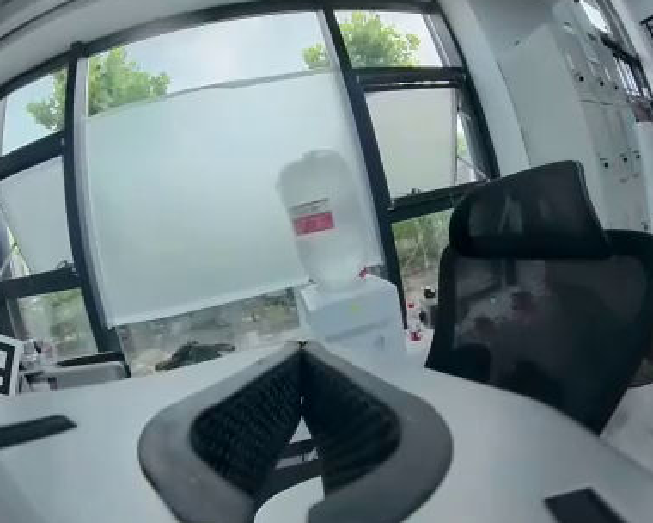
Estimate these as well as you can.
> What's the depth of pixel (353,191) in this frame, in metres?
Looking through the camera, pixel (353,191) is about 0.879 m away.
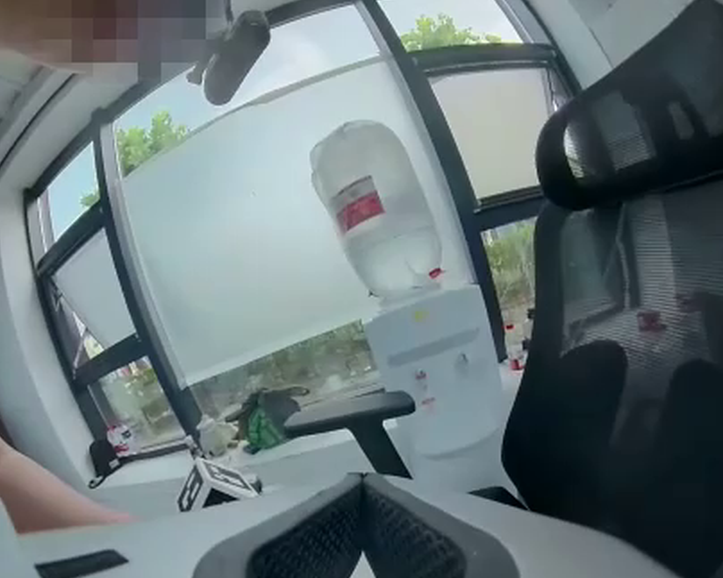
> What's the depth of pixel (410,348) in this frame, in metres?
Looking through the camera, pixel (410,348) is about 0.625 m away.
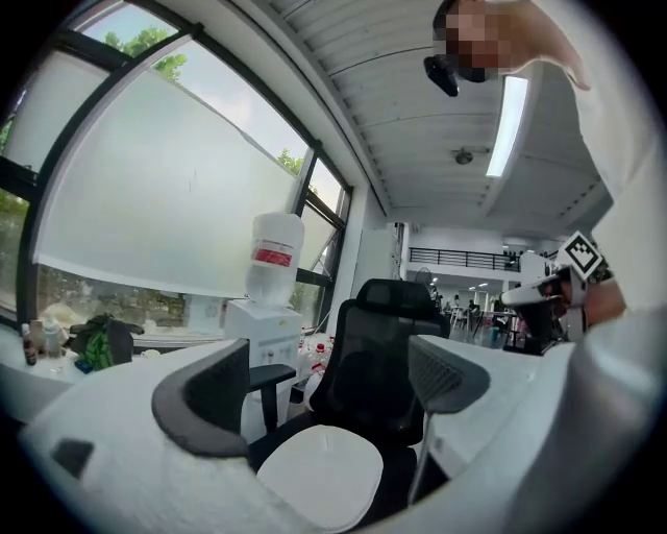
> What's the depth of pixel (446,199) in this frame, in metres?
Looking through the camera, pixel (446,199) is about 2.452 m away.
